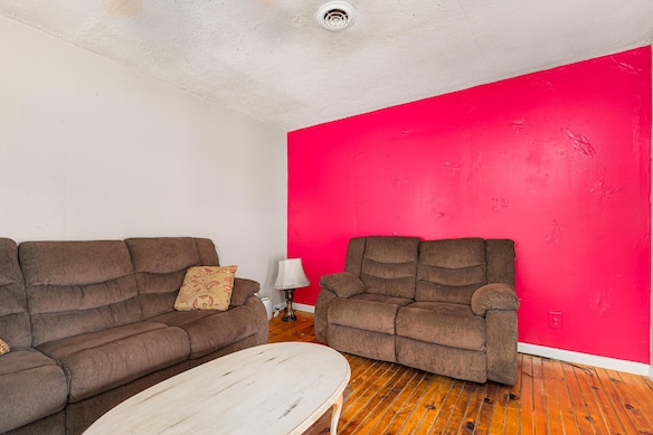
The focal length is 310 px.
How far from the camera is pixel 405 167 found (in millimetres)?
3329

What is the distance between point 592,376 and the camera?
7.45 ft

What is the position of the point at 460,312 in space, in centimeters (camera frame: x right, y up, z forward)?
(99, -71, 229)

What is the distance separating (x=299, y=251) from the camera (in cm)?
409

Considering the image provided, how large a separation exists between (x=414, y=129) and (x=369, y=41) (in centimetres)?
126

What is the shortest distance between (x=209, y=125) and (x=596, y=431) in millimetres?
3744

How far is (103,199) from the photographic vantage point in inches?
93.8

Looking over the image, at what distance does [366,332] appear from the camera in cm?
251

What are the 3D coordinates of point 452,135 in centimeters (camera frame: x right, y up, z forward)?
(123, 79, 307)

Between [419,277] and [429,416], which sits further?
[419,277]

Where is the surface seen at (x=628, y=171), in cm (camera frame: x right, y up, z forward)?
(227, 34, 239)

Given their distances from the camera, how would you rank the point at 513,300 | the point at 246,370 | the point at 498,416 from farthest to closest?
the point at 513,300
the point at 498,416
the point at 246,370

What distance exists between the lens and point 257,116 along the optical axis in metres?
3.67

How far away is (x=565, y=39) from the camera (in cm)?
229

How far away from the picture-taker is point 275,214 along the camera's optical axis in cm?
404

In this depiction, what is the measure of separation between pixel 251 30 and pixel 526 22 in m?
1.81

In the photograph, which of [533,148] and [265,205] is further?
[265,205]

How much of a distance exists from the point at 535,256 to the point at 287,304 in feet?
8.25

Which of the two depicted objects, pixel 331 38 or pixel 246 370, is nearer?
pixel 246 370

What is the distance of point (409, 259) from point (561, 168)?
1.44 meters

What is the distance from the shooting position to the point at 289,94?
3098 millimetres

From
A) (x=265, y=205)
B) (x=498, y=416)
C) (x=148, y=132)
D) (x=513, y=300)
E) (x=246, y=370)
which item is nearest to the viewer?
(x=246, y=370)

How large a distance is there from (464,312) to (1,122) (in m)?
3.38
